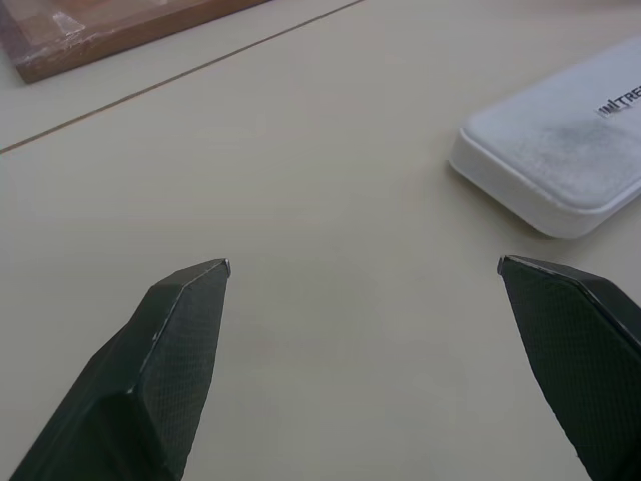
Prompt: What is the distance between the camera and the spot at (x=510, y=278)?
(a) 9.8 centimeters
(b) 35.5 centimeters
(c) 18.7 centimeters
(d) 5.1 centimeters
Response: a

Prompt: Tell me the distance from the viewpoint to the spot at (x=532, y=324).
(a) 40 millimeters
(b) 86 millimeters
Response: b

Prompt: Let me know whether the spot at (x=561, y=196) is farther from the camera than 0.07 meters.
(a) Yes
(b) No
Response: a

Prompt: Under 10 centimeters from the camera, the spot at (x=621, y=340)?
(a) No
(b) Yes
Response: b

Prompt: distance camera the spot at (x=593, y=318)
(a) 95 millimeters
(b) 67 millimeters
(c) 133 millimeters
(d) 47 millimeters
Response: b

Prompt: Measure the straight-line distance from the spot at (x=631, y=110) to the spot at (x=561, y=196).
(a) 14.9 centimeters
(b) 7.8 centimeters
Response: b

